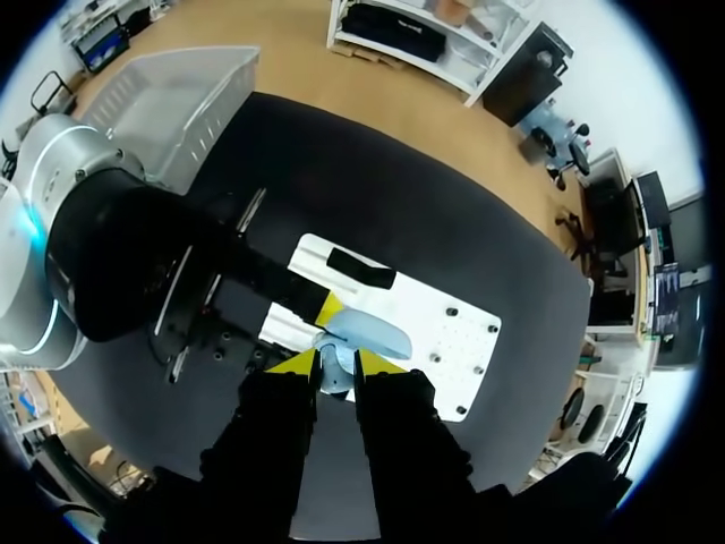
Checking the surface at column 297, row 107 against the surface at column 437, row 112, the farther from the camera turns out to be the surface at column 437, row 112.
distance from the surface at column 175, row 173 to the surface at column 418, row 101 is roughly 1578 mm
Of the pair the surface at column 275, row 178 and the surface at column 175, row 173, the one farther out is the surface at column 275, row 178.
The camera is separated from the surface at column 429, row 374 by 261 mm.
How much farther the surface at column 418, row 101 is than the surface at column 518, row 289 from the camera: 949 mm.
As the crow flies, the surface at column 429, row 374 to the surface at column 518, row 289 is 200 mm.
